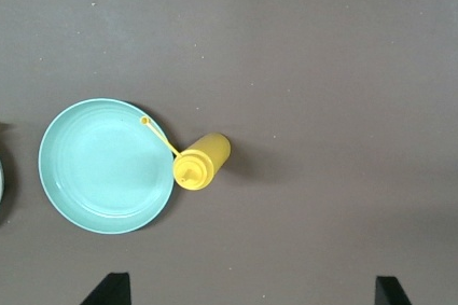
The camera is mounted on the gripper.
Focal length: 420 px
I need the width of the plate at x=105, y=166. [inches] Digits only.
7.1
